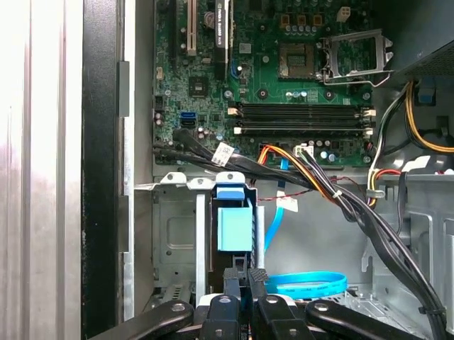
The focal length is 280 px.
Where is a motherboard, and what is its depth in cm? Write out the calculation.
Position in the image: (240, 81)
Edges: (153, 78), (367, 84)
Size in the image = sqrt((367 - 153)**2 + (84 - 78)**2) = 214 px
Physical size ~ 23.7 cm
Depth = focal length * physical size / size in the image = 280 * 23.7 / 214 = 31.0 cm
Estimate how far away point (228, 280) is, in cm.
14.6
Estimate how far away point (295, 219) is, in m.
0.33
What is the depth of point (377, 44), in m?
0.29
